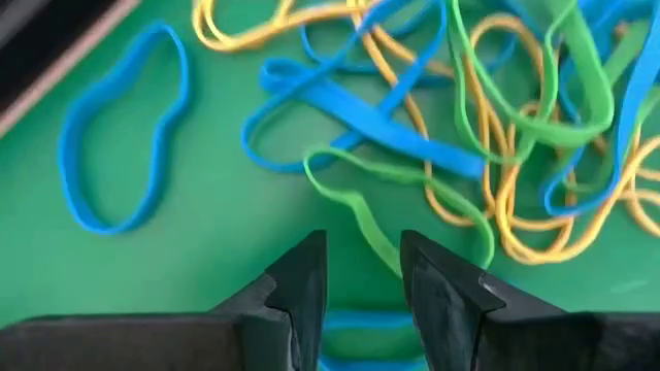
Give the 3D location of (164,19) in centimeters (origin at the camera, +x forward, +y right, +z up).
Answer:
(11.9, -6.1, 6.1)

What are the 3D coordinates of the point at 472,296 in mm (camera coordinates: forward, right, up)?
(63, 27, -21)

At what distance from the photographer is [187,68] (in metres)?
0.114

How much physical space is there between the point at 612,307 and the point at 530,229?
0.043 m

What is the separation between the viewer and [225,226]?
0.118m

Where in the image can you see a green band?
(359,214)

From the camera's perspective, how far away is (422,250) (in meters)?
0.086

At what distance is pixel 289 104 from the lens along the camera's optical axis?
11.8 centimetres

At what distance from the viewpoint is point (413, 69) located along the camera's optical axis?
4.18 inches

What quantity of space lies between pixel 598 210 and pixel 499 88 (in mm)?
53

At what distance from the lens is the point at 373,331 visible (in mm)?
116

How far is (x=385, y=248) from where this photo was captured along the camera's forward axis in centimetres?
11.3

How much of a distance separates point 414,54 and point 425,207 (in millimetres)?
53

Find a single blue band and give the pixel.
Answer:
(113, 144)

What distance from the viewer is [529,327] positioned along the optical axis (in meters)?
0.046

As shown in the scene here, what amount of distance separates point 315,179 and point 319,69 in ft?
0.121
